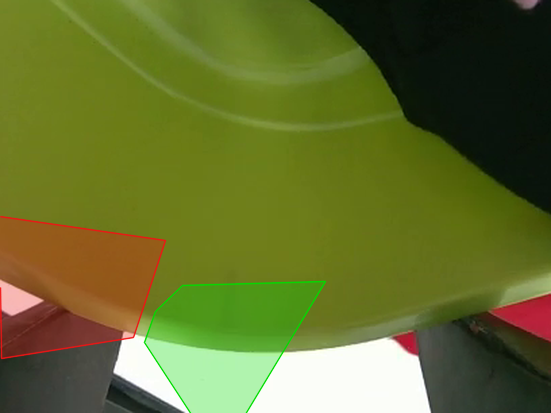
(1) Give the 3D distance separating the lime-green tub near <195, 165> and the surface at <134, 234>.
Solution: 0.027m.
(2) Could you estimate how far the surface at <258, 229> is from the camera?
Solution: 0.125m.
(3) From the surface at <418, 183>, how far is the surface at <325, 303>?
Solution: 0.035m.
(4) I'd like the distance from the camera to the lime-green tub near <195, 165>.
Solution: 0.133m.
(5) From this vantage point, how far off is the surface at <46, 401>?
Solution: 0.101m.
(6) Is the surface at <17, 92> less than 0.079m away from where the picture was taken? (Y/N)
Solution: N.
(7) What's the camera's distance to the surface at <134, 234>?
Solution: 0.115m.
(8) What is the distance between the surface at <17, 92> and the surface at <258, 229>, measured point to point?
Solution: 0.059m.
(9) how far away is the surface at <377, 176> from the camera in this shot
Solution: 0.126m.
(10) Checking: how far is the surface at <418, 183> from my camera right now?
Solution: 0.119m.
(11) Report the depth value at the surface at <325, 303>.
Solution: 0.110m.
